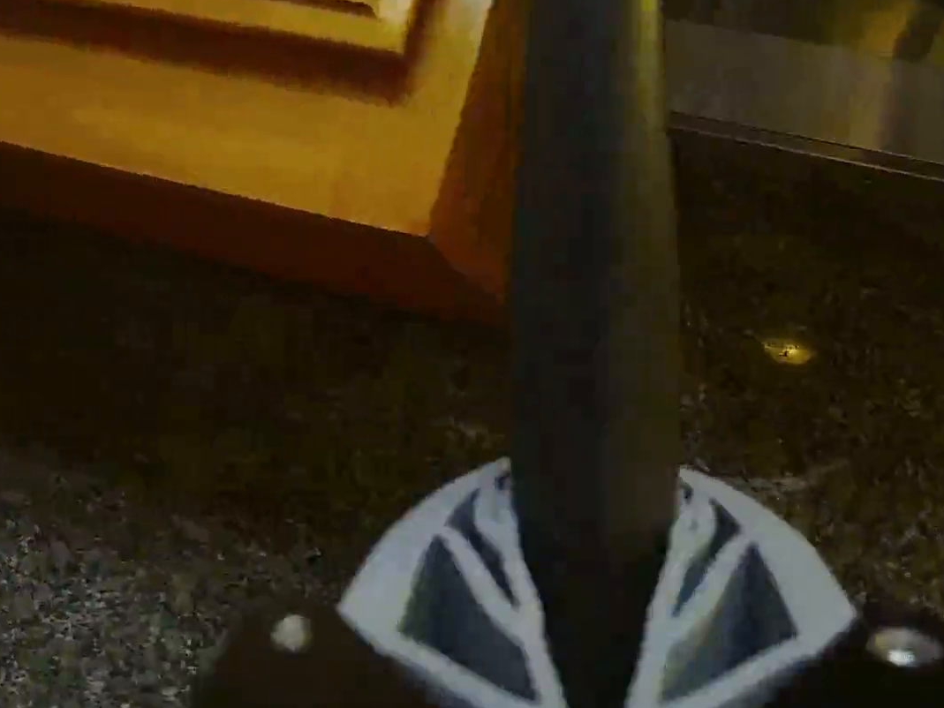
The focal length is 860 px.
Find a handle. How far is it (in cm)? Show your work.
Position in the image: (597, 269)
Edge pixels: (510, 287), (677, 286)
Apparent size = √((677 − 510)² + (287 − 286)²) = 167 px
Actual size ≈ 2.0 cm
Distance = focal length × actual size / apparent size = 860 × 2.0 / 167 = 10.3 cm
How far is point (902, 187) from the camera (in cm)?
54.1
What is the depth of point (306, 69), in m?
0.317
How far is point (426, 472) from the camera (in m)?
0.552
